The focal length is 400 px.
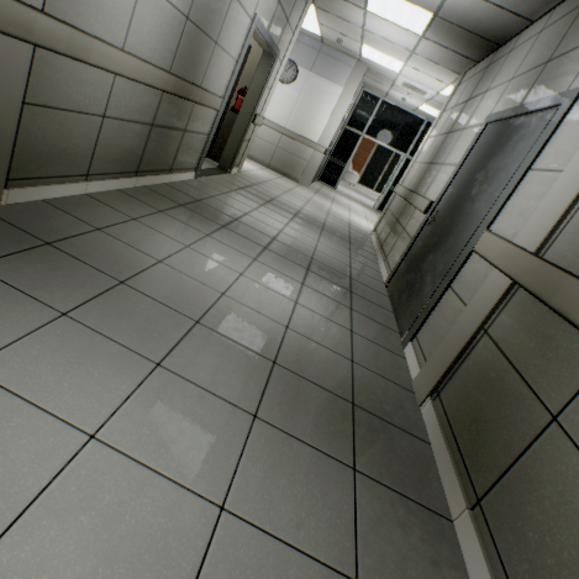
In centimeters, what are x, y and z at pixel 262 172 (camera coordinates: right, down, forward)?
(-70, -287, 950)

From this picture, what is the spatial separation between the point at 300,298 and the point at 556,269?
1830mm

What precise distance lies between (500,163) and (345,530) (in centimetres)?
310

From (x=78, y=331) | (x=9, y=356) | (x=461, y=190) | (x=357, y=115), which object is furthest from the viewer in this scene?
(x=357, y=115)

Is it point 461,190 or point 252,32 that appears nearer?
point 461,190

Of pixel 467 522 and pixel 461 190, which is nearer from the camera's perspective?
pixel 467 522

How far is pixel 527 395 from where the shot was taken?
181 cm

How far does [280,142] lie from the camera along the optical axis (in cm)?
1052

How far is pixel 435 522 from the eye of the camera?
1.77m

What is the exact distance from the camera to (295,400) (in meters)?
2.06

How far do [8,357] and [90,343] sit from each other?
325 mm

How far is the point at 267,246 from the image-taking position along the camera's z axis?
4.22 meters

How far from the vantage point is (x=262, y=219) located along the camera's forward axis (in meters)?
5.22

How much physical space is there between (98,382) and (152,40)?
9.32 feet

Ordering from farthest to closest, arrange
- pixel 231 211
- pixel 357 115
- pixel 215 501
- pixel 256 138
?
1. pixel 357 115
2. pixel 256 138
3. pixel 231 211
4. pixel 215 501

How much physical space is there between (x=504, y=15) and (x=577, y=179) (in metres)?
3.64

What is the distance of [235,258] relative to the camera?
11.3ft

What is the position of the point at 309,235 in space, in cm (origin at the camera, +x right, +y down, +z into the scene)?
(26, -79, 565)

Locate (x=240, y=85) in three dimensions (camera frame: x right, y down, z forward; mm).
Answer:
(-943, -3799, 7163)

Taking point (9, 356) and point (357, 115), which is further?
point (357, 115)

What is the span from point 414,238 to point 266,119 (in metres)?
7.11

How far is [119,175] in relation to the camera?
3.58 m

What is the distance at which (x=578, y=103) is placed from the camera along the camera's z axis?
2647 millimetres
